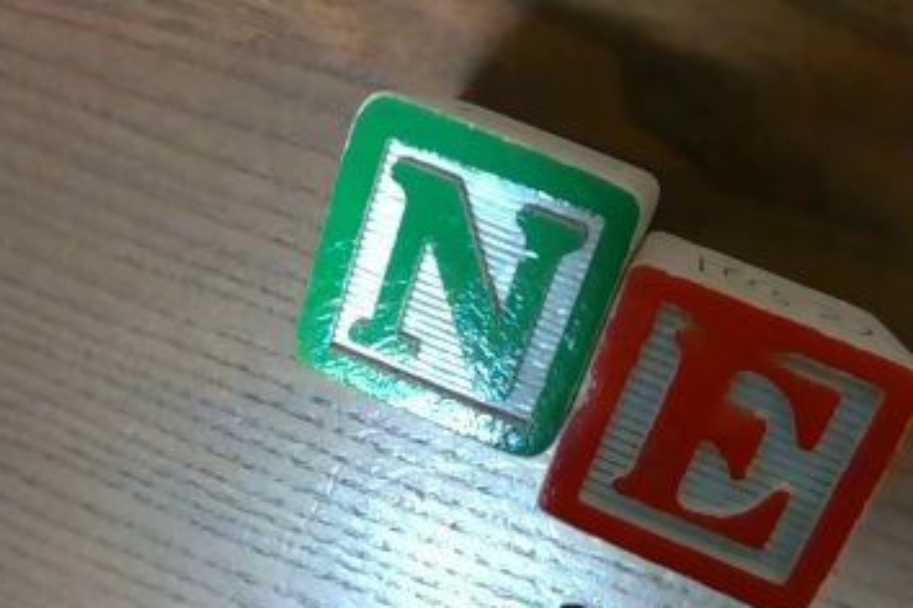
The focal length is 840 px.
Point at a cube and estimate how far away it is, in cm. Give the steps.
Location: (488, 215)
Endpoints: (331, 213), (602, 322)
Size in pixels = sqrt((602 - 331)^2 + (322 - 213)^2) = 292 px
Actual size: about 2.9 cm
Depth = focal length * actual size / size in pixels = 840 * 2.9 / 292 = 8.3 cm
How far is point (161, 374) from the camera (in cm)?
12.8
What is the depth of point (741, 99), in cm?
10.1
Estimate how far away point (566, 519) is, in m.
0.087
